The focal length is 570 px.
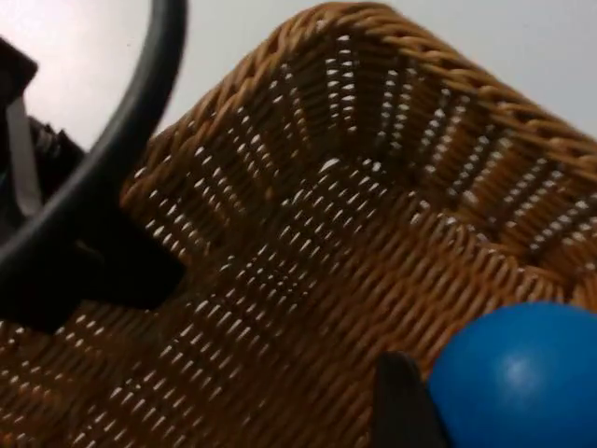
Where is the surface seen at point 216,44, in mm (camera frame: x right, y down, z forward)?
(-62, -151, 443)

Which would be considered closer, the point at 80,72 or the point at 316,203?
the point at 316,203

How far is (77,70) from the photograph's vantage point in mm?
436

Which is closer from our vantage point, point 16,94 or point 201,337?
point 16,94

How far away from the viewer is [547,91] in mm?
423

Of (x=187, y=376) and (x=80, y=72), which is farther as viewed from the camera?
(x=80, y=72)

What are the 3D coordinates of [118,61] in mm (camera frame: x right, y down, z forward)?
(-137, -137, 439)

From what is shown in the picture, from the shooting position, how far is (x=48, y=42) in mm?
446

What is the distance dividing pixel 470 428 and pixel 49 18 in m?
0.466

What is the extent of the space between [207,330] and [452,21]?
12.33 inches

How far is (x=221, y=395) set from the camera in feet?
0.953

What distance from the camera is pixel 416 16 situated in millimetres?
449

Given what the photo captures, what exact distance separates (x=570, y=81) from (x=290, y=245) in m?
0.263

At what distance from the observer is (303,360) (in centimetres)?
29.5

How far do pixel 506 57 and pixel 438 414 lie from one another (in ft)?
1.272

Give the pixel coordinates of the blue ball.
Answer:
[518, 374]

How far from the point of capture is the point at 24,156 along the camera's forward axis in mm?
159

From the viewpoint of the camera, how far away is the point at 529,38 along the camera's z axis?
0.440m
